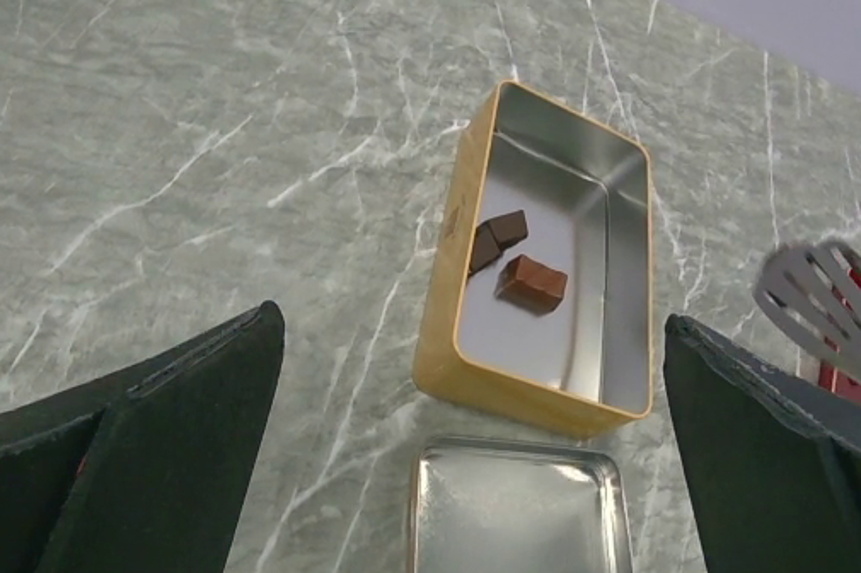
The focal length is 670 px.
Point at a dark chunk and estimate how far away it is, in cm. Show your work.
Position in the image: (531, 283)
Opposite edges: (501, 271), (563, 297)
Size in pixels = sqrt((563 - 501)^2 + (297 - 271)^2) = 67 px
Physical size ≈ 3.9 cm
Depth = focal length * physical size / size in pixels = 670 * 3.9 / 67 = 39.0 cm
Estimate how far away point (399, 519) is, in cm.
30.7
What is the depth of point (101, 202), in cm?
30.9
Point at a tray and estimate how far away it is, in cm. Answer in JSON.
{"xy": [520, 558], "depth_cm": 32.6}
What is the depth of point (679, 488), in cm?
39.1
